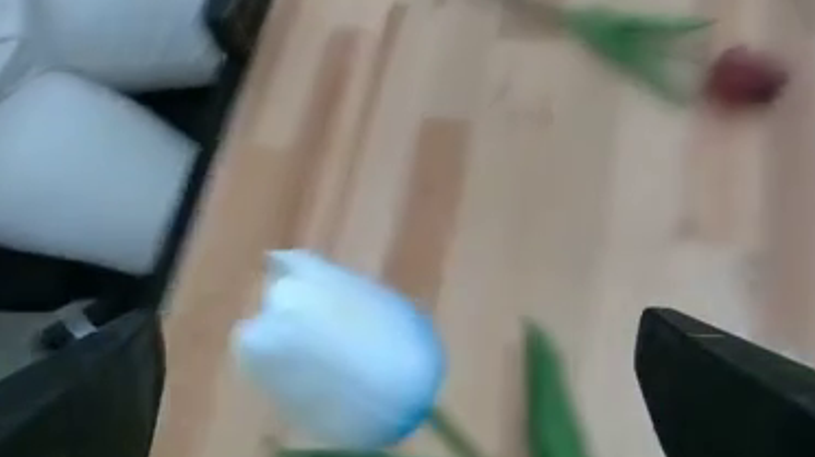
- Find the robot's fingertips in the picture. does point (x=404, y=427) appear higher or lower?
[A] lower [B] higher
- [A] lower
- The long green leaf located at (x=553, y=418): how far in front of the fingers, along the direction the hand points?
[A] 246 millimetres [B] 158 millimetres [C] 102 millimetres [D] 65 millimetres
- [A] 246 millimetres
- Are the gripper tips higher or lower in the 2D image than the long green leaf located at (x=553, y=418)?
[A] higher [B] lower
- [A] higher
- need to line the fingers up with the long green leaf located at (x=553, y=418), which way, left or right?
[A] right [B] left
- [A] right
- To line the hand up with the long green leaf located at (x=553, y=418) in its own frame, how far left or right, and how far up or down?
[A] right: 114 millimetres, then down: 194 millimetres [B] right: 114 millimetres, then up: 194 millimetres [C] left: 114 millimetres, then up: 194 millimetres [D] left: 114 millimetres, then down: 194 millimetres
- [A] right: 114 millimetres, then down: 194 millimetres
